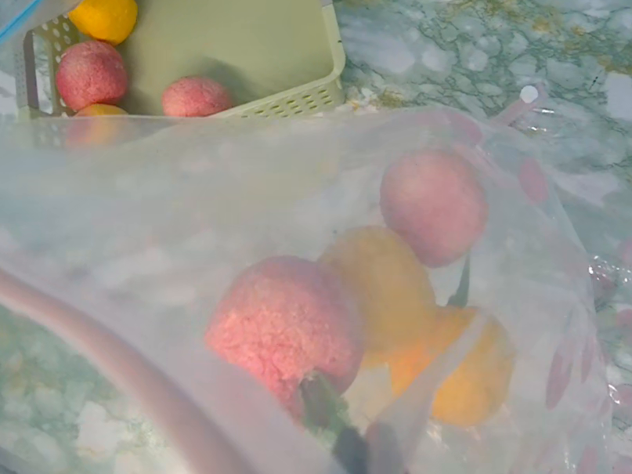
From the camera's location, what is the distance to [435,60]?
1.621 ft

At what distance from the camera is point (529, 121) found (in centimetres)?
47.3

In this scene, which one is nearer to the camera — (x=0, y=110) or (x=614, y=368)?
(x=614, y=368)

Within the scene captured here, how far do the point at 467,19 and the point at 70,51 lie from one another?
1.302 feet

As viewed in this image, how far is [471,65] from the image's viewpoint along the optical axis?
0.488m

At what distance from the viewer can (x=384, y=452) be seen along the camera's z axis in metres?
0.094

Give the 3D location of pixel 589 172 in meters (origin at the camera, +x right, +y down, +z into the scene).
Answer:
(0.248, -0.056, 0.459)

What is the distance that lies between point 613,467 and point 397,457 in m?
0.428

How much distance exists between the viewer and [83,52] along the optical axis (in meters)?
0.514

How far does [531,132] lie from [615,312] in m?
0.161

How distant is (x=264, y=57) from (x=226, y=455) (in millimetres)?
496

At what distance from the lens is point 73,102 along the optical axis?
1.708 ft

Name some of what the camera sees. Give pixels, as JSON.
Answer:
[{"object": "pink zipper strip", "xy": [23, 290]}]

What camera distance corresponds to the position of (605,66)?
1.529 ft

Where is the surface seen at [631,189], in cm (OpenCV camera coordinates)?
(28.2, -4.0, 45.1)

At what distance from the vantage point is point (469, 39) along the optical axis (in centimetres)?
49.1
